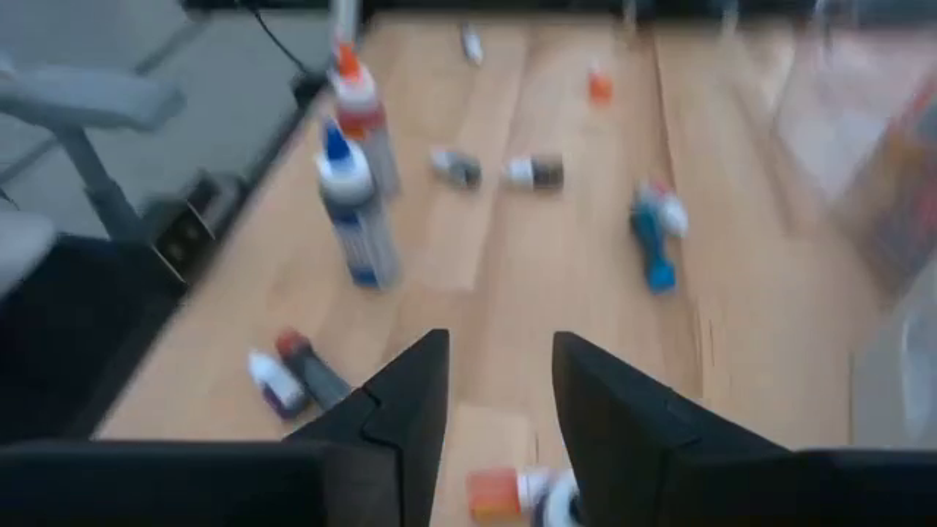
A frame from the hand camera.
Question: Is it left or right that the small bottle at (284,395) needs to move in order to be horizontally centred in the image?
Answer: right

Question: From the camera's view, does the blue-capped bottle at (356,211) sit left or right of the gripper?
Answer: left

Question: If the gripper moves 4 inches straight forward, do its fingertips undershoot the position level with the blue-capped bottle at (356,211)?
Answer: yep

